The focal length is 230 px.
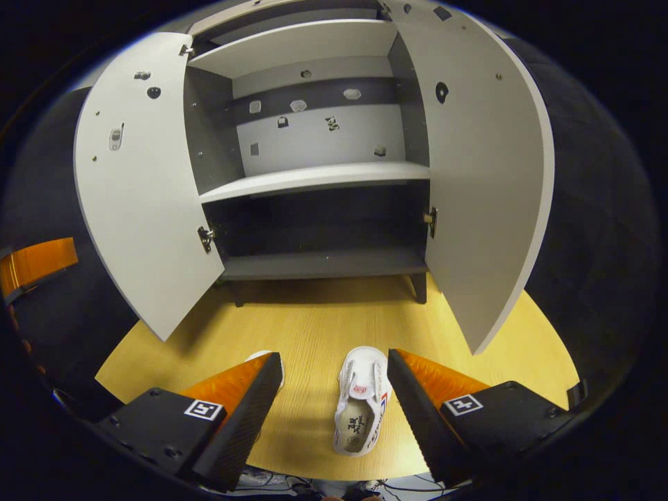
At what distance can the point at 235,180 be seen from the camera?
1.883ft

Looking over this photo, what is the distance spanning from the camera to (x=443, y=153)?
26.9 centimetres

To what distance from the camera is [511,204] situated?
148mm

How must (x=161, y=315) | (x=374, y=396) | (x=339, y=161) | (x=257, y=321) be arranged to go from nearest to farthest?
(x=374, y=396)
(x=161, y=315)
(x=257, y=321)
(x=339, y=161)

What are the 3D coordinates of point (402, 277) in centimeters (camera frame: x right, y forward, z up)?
(19.3, 59.9, -8.4)

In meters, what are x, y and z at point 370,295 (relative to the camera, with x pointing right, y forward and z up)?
(0.093, 0.544, -0.128)

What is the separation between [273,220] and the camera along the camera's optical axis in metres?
0.71

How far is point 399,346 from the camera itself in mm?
390

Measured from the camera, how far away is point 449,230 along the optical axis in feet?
1.00

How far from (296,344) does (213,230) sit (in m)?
0.34

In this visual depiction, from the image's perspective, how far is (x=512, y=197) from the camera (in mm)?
144

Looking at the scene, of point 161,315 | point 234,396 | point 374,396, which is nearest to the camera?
point 234,396

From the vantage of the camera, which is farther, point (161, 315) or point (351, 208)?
point (351, 208)

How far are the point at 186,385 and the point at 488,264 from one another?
1.872 ft

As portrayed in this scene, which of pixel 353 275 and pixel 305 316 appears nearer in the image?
pixel 353 275

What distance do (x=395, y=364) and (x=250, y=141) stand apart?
2.357 feet

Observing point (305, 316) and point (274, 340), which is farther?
point (305, 316)

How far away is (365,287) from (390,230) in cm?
18.5

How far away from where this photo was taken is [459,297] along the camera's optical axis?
0.28m

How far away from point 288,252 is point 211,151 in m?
0.36

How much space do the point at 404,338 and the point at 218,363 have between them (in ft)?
1.30

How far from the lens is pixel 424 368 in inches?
4.14

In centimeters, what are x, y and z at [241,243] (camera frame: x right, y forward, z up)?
(-26.2, 59.4, 2.5)
